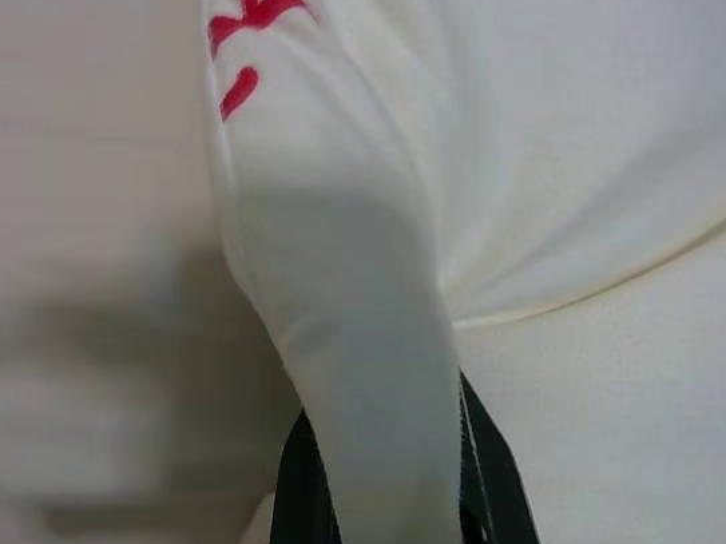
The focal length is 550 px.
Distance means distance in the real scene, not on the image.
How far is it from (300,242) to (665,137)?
7.9 cm

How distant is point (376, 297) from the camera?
72mm

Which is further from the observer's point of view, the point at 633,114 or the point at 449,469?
the point at 633,114

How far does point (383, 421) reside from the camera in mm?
64

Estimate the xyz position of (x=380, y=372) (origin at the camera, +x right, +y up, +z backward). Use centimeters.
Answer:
(0.2, -1.2, -6.6)

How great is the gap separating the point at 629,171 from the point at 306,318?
0.08m

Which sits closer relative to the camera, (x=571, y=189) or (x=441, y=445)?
(x=441, y=445)

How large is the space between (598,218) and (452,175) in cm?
3.1

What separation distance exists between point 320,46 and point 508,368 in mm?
69

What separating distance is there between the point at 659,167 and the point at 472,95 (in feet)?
0.13

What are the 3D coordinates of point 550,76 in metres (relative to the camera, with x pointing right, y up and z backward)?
(0.038, 0.039, -0.111)

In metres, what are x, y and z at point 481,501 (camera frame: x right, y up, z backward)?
(0.014, -0.028, -0.065)

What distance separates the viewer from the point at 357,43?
3.91 inches

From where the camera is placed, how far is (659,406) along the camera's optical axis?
10.7cm

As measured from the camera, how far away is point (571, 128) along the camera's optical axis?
4.32 inches

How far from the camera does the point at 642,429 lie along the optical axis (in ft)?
0.36

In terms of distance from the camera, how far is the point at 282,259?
74mm

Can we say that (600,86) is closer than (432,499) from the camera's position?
No

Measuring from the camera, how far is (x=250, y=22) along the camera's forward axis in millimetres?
93

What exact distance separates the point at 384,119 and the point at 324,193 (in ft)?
0.07

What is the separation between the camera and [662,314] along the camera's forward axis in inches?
4.19
